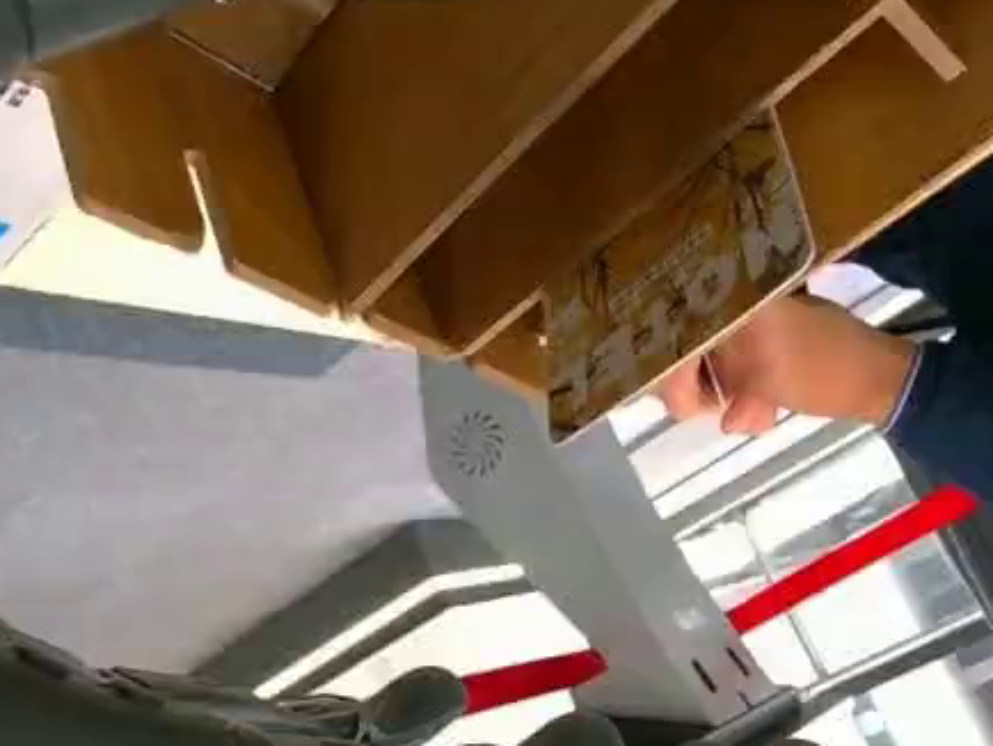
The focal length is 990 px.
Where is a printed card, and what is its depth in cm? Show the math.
Location: (678, 268)
Opposite edges: (547, 383), (793, 181)
Size in pixels = √((793 - 547)² + (383 - 181)²) = 318 px
Real size ≈ 5.1 cm
Depth = focal length × real size / size in pixels = 990 × 5.1 / 318 = 15.9 cm
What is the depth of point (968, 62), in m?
0.16
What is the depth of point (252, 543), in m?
2.60
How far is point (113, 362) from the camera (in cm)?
163.8
